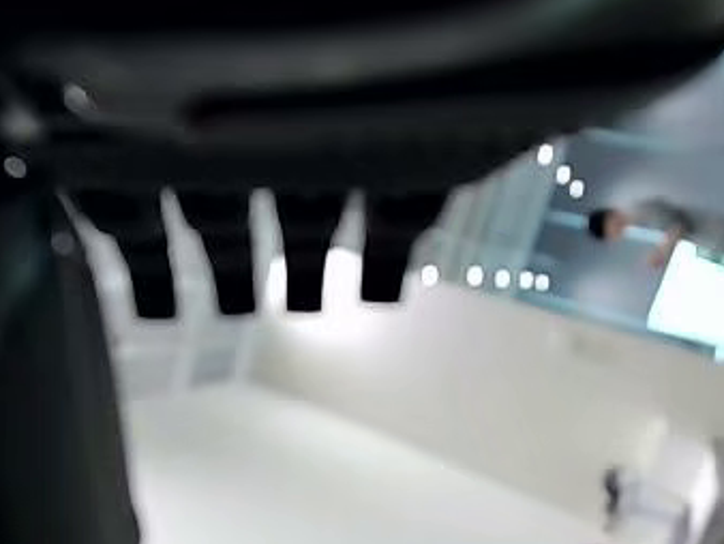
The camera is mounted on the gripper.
How far away does the surface at (153,313) sit from the point where this was shot?

~142 millimetres

how far is it the surface at (20,497) to the surface at (285,114)

~43 millimetres

Please tell me the depth of the surface at (448,131) as seen from the camera.

~64 millimetres

I want to know how far the surface at (80,472) is from the camera.

~63 millimetres

need distance the surface at (195,140) to the surface at (80,472)

~36 millimetres

